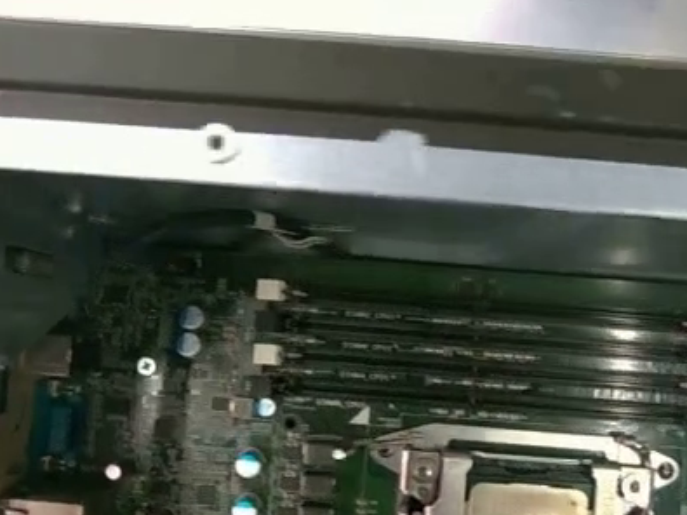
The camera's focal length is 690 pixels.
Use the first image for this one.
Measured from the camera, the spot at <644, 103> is 8.5 cm away.
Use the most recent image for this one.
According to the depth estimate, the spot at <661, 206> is 8.5 cm from the camera.
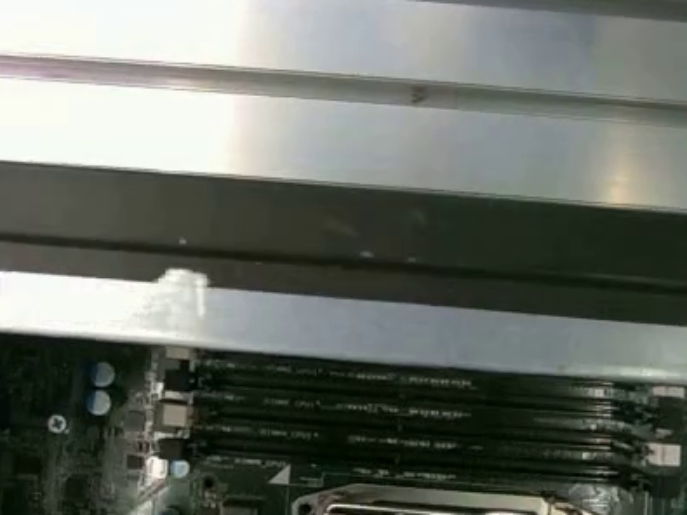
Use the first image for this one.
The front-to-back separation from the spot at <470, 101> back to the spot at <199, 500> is 14.0 cm.
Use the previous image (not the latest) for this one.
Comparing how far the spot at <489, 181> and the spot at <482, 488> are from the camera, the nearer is the spot at <489, 181>.
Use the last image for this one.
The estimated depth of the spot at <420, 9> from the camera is 26.0 cm.
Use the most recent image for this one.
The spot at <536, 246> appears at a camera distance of 7.4 cm.
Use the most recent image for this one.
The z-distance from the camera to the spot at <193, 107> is 25.7 cm.
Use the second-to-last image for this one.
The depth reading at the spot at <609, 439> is 22.5 cm.
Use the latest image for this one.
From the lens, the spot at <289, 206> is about 7.4 cm away.
